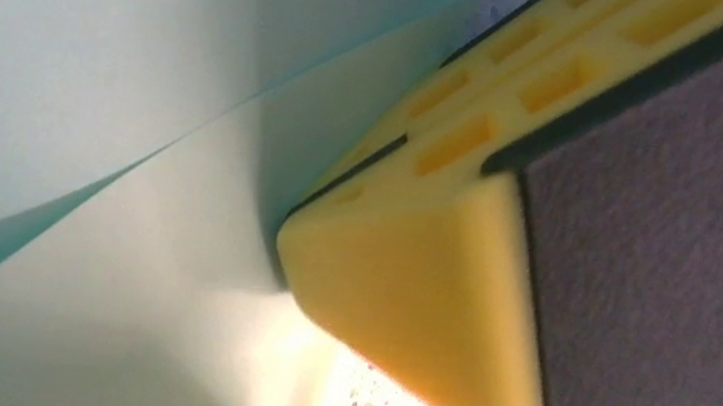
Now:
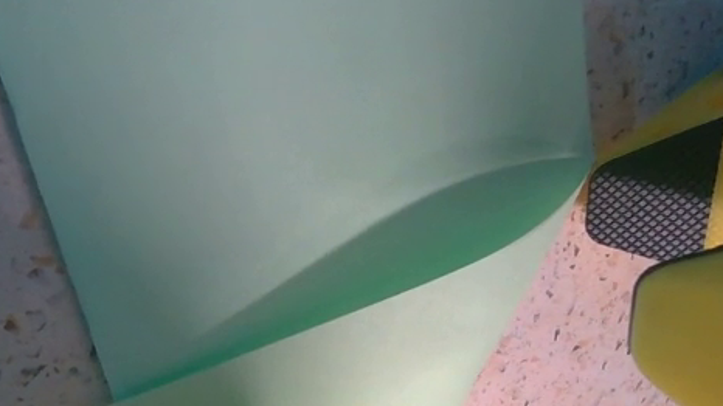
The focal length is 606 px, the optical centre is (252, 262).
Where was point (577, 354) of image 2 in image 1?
hidden
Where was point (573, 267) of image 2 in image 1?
hidden
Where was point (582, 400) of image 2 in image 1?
hidden
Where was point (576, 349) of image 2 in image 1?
hidden
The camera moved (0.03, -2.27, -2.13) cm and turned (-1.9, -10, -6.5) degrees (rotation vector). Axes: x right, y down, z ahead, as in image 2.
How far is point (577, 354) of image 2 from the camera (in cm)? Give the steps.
In image 1: hidden, so can't triangulate
Depth by eye ≈ 13.8 cm
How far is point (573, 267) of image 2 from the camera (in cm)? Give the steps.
In image 1: hidden, so can't triangulate
Depth by eye ≈ 12.8 cm
